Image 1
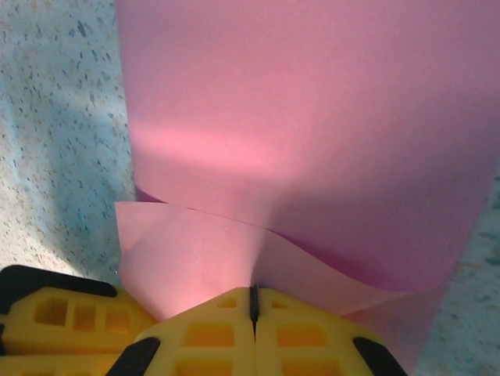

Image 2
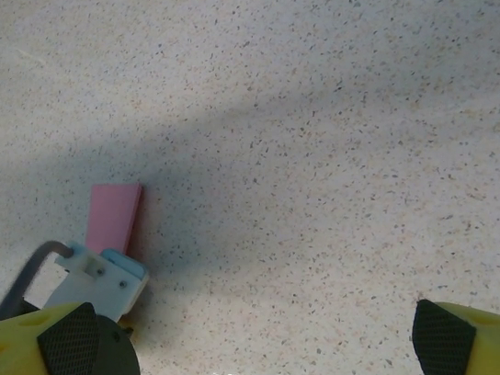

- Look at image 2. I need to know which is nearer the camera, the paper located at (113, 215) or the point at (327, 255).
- The point at (327, 255).
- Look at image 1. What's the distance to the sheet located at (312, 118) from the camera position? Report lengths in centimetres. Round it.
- 7 cm.
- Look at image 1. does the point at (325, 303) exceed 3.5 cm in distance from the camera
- Yes.
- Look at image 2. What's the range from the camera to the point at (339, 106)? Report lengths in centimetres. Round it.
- 28 cm.
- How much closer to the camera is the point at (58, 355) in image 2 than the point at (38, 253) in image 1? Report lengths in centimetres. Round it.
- 10 cm.
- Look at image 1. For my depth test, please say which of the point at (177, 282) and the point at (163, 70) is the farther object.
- The point at (177, 282).
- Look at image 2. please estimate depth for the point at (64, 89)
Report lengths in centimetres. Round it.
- 46 cm.
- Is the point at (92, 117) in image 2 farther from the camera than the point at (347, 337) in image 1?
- Yes.
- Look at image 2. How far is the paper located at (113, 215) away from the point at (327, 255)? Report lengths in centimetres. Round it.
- 23 cm.
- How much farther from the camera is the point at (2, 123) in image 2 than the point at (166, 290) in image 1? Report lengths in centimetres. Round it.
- 40 cm.
